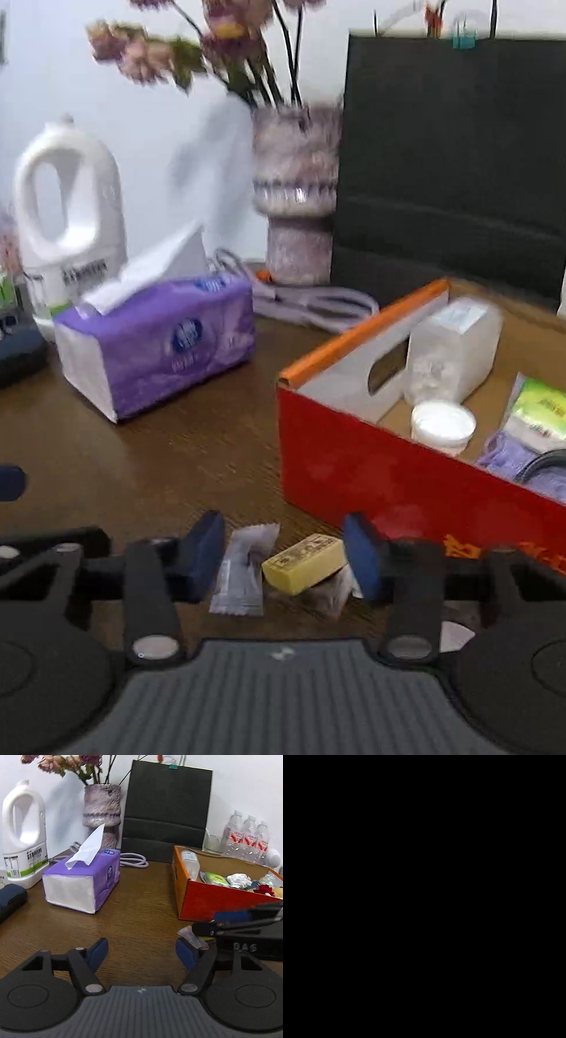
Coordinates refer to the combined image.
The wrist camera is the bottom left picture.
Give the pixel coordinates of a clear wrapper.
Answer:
(190, 936)

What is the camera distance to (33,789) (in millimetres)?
235

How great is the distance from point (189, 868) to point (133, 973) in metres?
0.25

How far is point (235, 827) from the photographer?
0.48 m

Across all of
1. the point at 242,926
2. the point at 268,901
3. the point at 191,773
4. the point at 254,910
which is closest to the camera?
the point at 242,926

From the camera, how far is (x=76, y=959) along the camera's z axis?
8.0 cm

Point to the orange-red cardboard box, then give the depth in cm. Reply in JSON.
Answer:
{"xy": [208, 898], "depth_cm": 22.8}

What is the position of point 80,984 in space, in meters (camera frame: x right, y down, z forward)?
(-0.027, 0.038, 0.060)

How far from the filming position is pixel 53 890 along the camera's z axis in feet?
0.78

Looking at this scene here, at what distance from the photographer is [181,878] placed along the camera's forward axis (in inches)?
10.38

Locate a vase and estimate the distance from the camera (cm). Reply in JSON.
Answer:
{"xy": [101, 807], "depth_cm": 44.1}

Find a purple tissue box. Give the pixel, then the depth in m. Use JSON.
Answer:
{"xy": [82, 883], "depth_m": 0.221}

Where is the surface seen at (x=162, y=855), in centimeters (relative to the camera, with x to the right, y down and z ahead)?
(6.6, -12.8, 49.5)

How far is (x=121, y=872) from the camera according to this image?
0.40 meters

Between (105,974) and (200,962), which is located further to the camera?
(105,974)

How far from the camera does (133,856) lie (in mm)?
483

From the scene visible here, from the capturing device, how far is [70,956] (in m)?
0.08

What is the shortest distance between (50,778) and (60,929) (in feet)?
2.29

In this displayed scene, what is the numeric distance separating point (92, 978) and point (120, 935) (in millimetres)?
152

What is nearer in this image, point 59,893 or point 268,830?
point 59,893

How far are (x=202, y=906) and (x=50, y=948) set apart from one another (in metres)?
0.23

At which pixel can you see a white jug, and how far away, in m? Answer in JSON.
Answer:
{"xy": [25, 842], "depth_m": 0.264}
